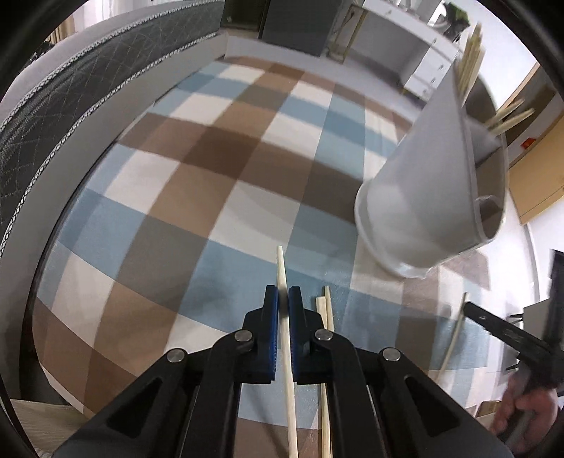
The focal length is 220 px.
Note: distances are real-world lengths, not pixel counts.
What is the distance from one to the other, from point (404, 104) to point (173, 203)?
1747 millimetres

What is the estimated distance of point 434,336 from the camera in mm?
182

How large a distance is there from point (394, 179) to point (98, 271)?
0.252 metres

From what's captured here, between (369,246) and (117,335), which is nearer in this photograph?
(117,335)

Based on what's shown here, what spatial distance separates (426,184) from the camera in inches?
4.49

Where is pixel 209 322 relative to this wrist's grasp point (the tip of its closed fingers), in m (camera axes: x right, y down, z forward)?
(-0.053, 0.026, 0.016)

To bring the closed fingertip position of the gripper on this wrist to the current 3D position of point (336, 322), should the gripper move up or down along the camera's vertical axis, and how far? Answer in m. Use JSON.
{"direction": "down", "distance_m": 0.033}

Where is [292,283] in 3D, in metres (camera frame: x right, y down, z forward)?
(0.009, 0.034, 0.172)

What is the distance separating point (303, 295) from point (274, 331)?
94 mm

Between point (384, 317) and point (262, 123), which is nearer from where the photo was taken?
point (384, 317)

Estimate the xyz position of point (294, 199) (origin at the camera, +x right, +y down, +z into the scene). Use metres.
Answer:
(0.013, -0.038, 0.202)

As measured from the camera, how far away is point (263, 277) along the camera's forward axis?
6.63 inches

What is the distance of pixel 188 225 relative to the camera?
17.0cm

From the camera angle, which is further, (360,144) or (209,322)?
(360,144)

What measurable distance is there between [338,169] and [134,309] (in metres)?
0.243

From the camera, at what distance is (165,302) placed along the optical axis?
14.4 centimetres

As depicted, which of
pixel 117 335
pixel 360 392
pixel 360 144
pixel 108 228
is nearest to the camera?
pixel 360 392

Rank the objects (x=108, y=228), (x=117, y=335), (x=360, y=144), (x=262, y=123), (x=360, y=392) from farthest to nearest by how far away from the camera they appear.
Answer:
(x=360, y=144) > (x=262, y=123) > (x=108, y=228) > (x=117, y=335) > (x=360, y=392)

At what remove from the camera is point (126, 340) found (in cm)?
12.3

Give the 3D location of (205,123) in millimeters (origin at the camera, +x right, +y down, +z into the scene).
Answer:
(-89, -138, 218)

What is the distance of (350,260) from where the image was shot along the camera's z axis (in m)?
0.192

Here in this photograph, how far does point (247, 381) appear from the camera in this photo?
0.060 meters

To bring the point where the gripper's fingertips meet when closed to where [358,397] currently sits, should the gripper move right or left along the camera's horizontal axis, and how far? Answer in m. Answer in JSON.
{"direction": "right", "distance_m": 0.021}

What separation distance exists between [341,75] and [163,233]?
5.127 feet

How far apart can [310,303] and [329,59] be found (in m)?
1.818

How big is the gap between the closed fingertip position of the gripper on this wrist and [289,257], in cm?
5.4

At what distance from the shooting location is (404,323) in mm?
180
